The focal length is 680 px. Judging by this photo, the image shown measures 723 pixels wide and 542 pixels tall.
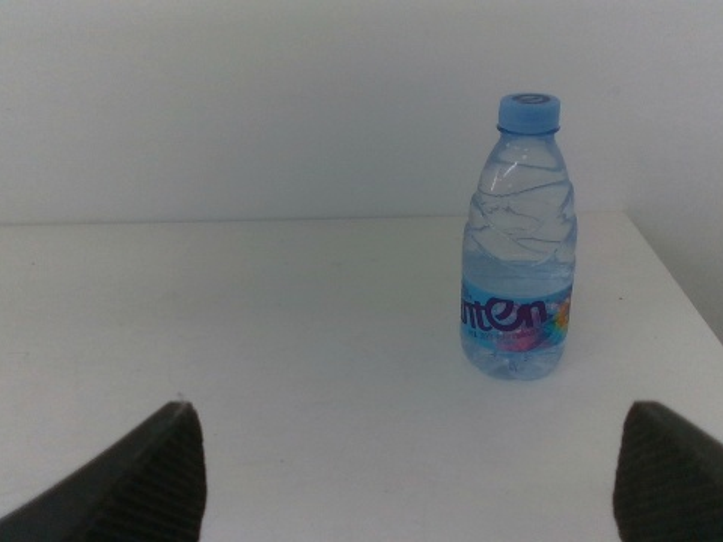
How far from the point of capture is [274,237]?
2.002 feet

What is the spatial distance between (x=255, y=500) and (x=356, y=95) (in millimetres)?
367

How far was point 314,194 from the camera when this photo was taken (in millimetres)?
636

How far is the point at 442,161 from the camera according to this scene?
616 millimetres

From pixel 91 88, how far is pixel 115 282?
7.01 inches

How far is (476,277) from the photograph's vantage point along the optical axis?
15.26 inches

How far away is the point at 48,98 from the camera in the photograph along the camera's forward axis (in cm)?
59.5

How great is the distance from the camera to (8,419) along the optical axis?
0.395 metres

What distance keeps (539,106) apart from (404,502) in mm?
206

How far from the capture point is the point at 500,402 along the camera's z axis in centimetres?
39.5

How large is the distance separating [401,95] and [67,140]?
300 mm

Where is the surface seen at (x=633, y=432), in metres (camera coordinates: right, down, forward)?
(0.044, 0.026, 0.110)

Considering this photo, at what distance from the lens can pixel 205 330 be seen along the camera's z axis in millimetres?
474

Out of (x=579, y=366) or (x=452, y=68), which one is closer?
(x=579, y=366)

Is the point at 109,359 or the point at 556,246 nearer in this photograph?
the point at 556,246

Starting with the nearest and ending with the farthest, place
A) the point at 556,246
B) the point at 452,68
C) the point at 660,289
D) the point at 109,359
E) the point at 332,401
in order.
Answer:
the point at 556,246 → the point at 332,401 → the point at 109,359 → the point at 660,289 → the point at 452,68

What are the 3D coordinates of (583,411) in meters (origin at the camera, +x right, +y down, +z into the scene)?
(0.126, 0.080, 0.387)
